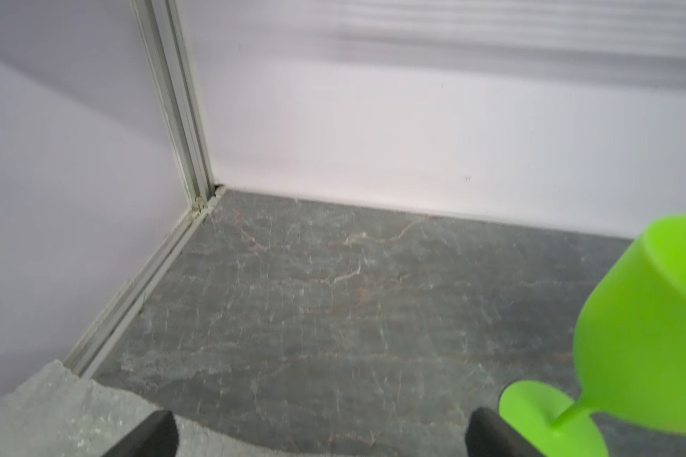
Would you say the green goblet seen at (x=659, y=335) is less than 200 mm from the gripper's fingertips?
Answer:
yes
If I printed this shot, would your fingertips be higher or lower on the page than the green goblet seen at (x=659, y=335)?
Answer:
lower
